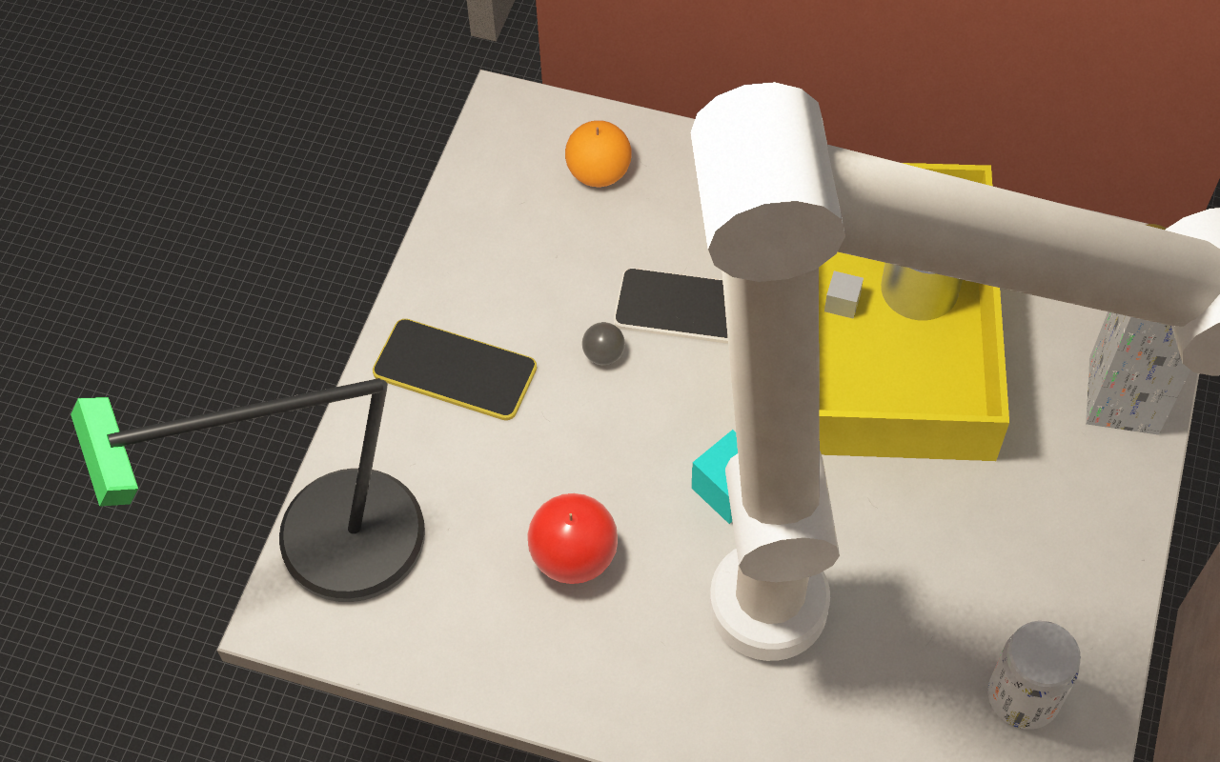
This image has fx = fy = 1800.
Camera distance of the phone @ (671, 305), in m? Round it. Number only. 1.8
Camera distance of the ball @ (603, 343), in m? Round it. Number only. 1.8
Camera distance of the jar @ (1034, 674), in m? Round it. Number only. 1.5
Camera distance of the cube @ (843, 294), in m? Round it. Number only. 1.8
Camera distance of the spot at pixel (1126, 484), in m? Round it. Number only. 1.7
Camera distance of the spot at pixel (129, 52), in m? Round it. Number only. 3.1
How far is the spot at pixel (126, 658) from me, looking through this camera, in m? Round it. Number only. 2.6
